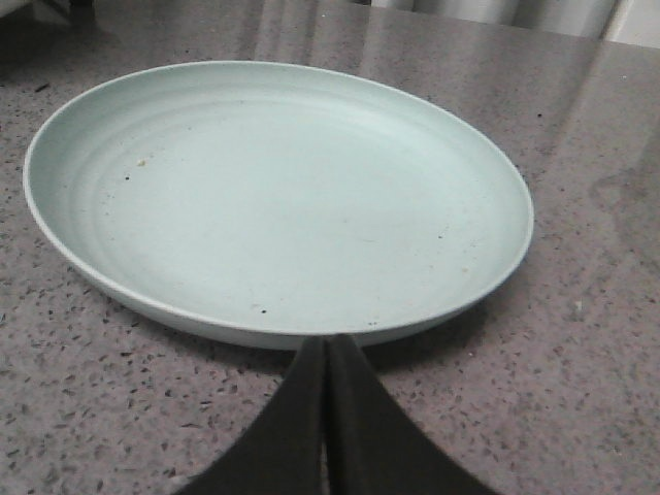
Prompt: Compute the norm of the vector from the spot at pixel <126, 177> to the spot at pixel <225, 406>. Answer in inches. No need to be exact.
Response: That's roughly 5 in.

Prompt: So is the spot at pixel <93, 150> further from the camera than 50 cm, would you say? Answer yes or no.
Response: no

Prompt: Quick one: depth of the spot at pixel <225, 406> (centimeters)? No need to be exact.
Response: Close to 15 cm.

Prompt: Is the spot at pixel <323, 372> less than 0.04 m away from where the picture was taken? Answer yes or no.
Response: no

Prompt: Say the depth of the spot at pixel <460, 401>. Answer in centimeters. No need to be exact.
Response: Its depth is about 16 cm.

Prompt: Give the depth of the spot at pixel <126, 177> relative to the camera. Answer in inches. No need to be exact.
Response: It's about 9 in away.

